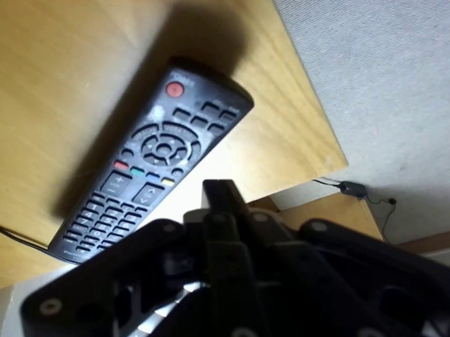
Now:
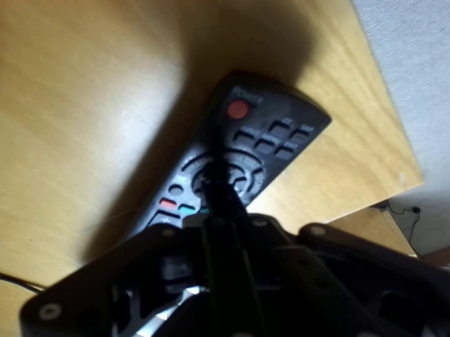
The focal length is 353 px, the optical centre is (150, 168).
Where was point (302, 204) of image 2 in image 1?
[241, 177]
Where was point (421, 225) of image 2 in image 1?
[395, 216]
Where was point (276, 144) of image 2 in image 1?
[208, 121]
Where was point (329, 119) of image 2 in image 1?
[252, 104]
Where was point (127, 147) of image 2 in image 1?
[91, 114]
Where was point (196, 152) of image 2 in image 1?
[142, 122]
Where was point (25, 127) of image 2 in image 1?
[2, 89]
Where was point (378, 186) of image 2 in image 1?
[308, 166]
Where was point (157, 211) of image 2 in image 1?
[112, 171]
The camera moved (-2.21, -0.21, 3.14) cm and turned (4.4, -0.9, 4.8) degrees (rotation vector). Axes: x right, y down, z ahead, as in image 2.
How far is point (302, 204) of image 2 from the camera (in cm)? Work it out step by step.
In image 1: (241, 177)
Lens distortion: small
Without the rotation = (241, 177) rotated by (-4.4, 0.9, -4.8) degrees = (249, 196)
Parallax in x = 249 - 302 = -53 px
Pixels from centre = 249 - 150 = 99 px
Depth = (focal length × move right - pixels from centre × move ahead) / parallax = (353 × (-2.21) - 99 × 3.14) / (-53) = (-780.13 - 310.86) / (-53) = -1090.99 / (-53) = 20.6 cm
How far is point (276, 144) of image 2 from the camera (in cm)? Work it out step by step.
In image 1: (208, 121)
Lens distortion: small
Without the rotation = (208, 121) rotated by (-4.4, 0.9, -4.8) degrees = (210, 143)
Parallax in x = 210 - 276 = -66 px
Pixels from centre = 210 - 150 = 60 px
Depth = (focal length × move right - pixels from centre × move ahead) / parallax = (353 × (-2.21) - 60 × 3.14) / (-66) = (-780.13 - 188.4) / (-66) = -968.53 / (-66) = 14.7 cm
